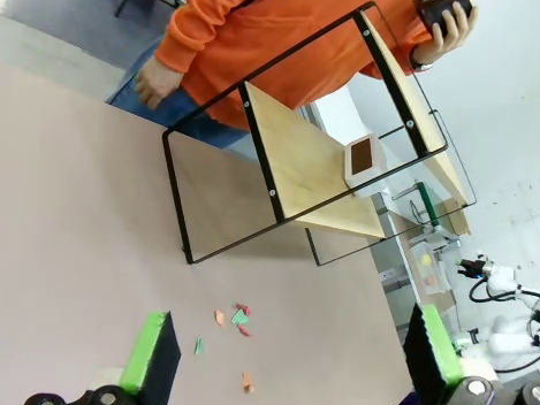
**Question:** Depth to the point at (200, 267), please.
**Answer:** around 576 millimeters

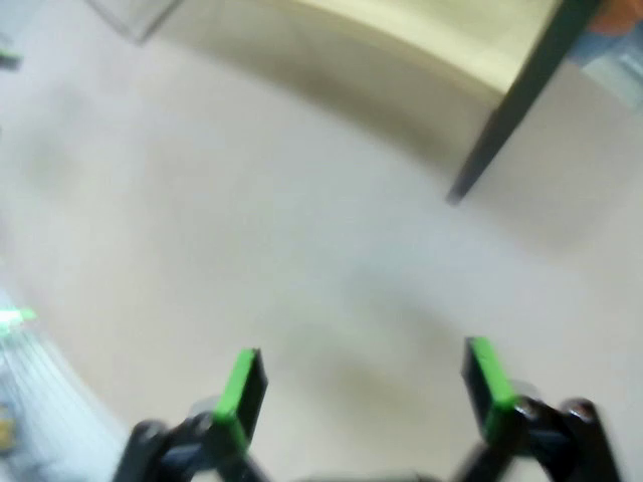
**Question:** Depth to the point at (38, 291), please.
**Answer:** around 368 millimeters

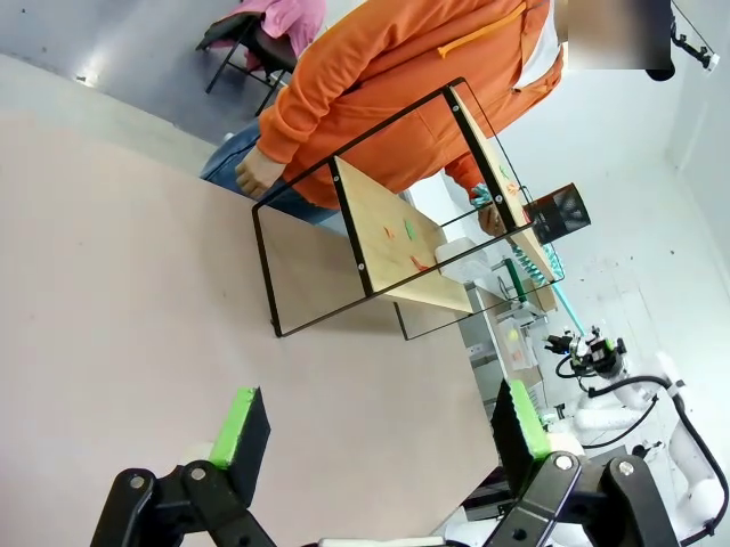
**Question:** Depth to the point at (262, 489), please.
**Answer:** around 420 millimeters

